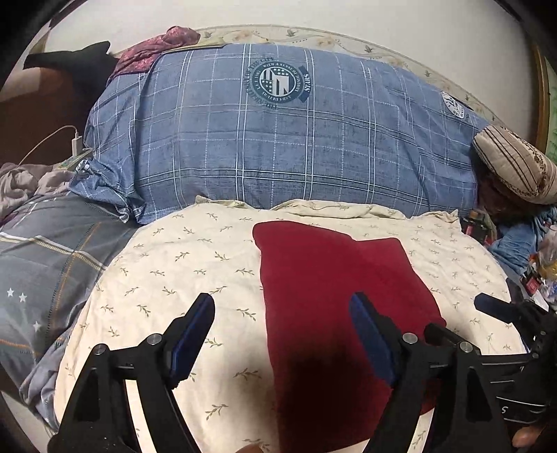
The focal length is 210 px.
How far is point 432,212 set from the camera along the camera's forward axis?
49.5 centimetres

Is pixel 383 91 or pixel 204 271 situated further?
pixel 383 91

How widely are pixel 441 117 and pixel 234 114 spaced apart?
60.0cm

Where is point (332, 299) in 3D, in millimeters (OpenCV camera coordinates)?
(47, 56, 187)

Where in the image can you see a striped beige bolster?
(515, 163)

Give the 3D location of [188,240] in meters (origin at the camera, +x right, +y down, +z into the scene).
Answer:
(-0.161, 0.006, 0.352)

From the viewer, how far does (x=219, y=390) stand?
0.163 meters

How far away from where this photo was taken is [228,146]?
431 mm

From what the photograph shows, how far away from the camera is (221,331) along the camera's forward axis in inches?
8.58

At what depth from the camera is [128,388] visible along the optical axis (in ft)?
0.460

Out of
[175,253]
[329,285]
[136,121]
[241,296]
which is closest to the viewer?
[329,285]

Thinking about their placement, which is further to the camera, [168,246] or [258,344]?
[168,246]

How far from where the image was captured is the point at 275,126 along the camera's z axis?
433mm

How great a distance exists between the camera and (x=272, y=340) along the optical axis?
0.169 meters

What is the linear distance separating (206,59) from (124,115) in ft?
0.813

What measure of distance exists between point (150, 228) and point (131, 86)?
399 mm

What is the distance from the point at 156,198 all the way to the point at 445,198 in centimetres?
78.5

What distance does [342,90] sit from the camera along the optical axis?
0.417 metres
